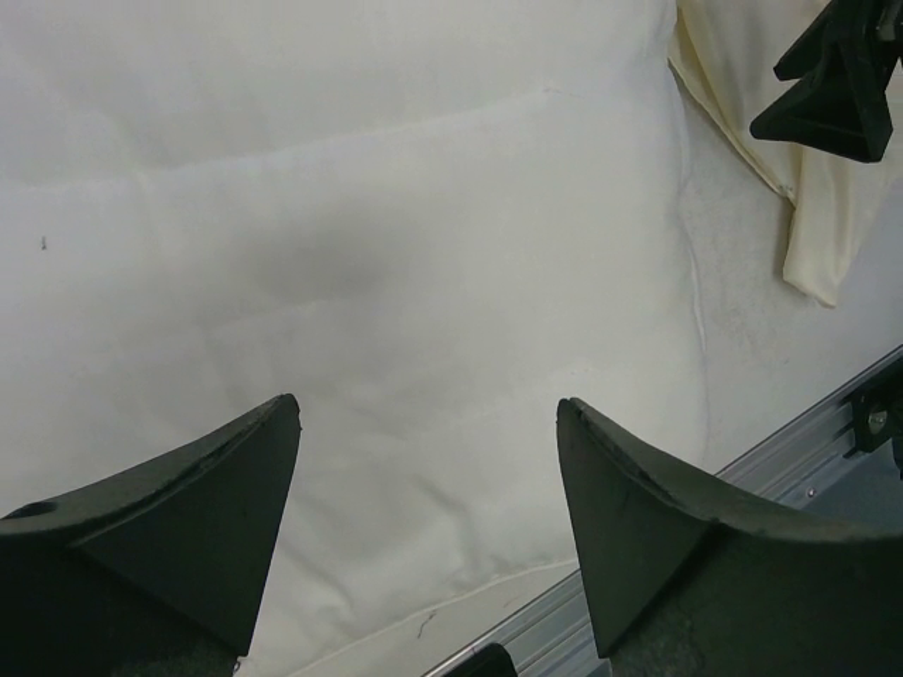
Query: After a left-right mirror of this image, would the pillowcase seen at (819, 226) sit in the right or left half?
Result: left
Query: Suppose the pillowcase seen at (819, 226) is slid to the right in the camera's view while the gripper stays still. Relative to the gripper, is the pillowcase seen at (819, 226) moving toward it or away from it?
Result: away from it
